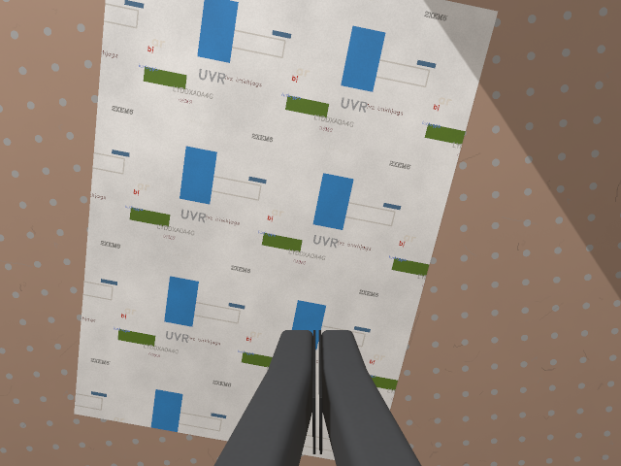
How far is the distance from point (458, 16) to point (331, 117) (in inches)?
3.41

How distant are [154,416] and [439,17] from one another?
30.5cm

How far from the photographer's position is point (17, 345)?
29.7 centimetres

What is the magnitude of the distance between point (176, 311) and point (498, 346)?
0.684ft

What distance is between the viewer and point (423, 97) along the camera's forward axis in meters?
0.26

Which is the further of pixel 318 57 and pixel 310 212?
pixel 310 212

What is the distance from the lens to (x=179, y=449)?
315mm

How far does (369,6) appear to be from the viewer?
0.802 feet

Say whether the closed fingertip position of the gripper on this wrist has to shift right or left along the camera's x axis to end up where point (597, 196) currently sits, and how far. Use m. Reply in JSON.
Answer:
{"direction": "right", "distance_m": 0.168}

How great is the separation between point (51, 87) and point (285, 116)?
0.13 meters

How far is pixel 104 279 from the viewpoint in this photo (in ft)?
0.94

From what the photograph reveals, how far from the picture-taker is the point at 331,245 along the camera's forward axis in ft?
0.91

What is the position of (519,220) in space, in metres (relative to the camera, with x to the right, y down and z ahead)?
(0.126, -0.007, 0.272)

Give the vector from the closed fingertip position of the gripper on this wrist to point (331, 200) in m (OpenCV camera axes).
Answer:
(0.011, -0.054, 0.140)

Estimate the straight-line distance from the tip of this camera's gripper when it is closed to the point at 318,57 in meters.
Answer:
0.18

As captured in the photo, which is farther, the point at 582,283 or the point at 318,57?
the point at 582,283

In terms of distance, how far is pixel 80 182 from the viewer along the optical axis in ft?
0.89

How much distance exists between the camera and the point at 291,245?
0.28 metres

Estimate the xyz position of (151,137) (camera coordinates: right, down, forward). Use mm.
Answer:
(-92, -56, 263)

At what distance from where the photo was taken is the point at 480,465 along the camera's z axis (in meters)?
0.31

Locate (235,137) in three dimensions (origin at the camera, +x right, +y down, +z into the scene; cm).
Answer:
(-4.4, -5.5, 26.2)

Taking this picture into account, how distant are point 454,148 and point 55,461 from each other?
13.45 inches

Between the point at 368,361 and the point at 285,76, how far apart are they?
0.18 metres
